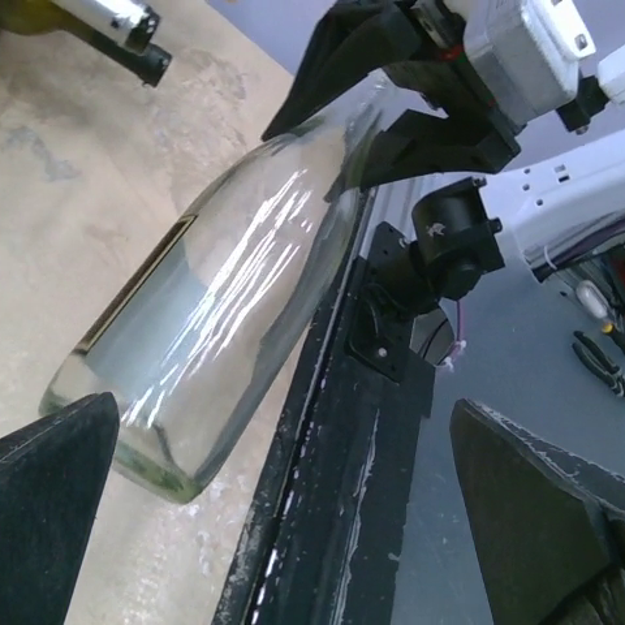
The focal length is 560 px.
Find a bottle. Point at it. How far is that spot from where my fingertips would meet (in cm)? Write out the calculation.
Where the fingertips would meet: at (282, 408), depth: about 14.8 cm
Bottle: at (186, 345), depth: about 23.5 cm
Ahead = object depth - fingertip depth = 23.5 - 14.8 = 8.7 cm
Right of the fingertips: about -4.4 cm
Down from the fingertips: about -1.2 cm
Distance = sqrt(ahead^2 + right^2 + down^2) = sqrt(8.7^2 + (-4.4)^2 + (-1.2)^2) = 9.8 cm
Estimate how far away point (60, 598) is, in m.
0.115
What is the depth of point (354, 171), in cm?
32.3
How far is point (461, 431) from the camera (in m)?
0.136
